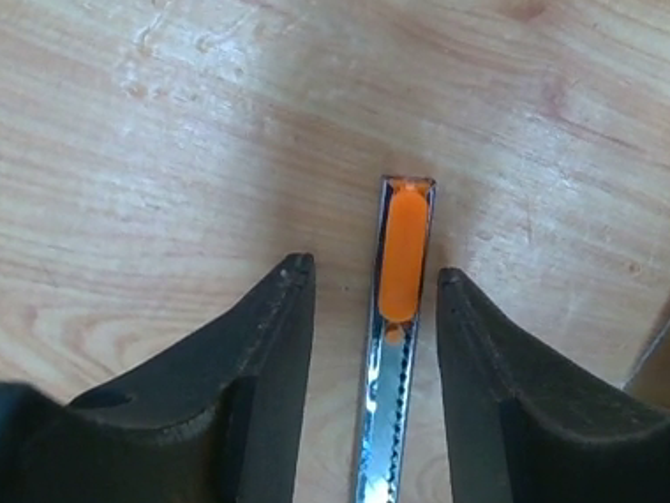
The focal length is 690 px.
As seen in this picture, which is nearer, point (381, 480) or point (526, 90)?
point (526, 90)

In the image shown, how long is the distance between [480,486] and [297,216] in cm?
8.4

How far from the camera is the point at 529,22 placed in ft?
0.44

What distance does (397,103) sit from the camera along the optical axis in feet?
0.46

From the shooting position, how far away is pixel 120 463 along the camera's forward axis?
4.8cm

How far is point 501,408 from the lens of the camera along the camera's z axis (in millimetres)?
74

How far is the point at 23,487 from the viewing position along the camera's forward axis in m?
0.04

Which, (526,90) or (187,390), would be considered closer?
(187,390)

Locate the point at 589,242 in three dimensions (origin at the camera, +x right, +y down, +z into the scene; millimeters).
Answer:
(57, -2, 151)

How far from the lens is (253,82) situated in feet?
0.46

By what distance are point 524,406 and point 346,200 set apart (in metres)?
0.08

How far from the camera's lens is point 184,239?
15.1 cm

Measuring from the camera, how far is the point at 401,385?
0.16 meters

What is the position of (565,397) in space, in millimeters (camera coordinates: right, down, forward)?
(26, 16, 78)

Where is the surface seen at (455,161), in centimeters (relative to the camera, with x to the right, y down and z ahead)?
(2.6, -1.9, 14.4)

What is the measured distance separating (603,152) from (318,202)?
6.2 cm

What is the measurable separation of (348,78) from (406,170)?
2.3 cm

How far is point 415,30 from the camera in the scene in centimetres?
13.5

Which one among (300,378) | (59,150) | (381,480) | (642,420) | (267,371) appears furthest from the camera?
(381,480)

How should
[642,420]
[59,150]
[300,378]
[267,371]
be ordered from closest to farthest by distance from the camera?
[642,420]
[267,371]
[300,378]
[59,150]

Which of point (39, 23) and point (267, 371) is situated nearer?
point (267, 371)

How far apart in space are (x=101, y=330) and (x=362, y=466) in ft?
0.23

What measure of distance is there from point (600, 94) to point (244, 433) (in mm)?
106
